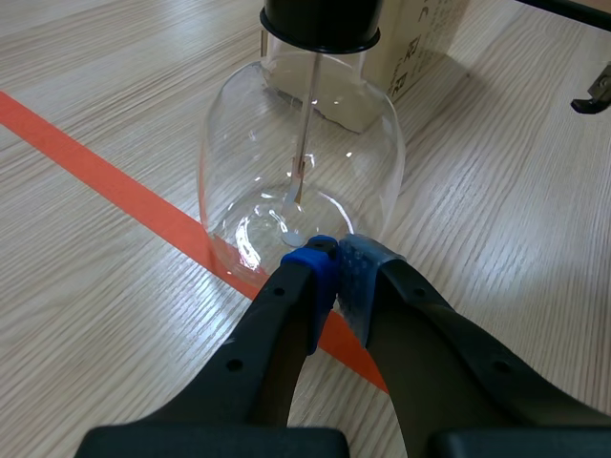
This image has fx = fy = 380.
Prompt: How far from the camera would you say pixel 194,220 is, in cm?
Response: Its depth is about 21.2 centimeters.

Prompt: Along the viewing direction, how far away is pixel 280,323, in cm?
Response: Approximately 8.0 centimeters.

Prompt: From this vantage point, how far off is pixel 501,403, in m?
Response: Depth: 0.058 meters.

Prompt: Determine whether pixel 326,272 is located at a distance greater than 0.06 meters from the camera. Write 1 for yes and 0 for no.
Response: 1

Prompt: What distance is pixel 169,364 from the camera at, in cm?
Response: The depth is 16.4 centimeters.

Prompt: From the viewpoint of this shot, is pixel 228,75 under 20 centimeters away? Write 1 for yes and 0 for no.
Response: 0

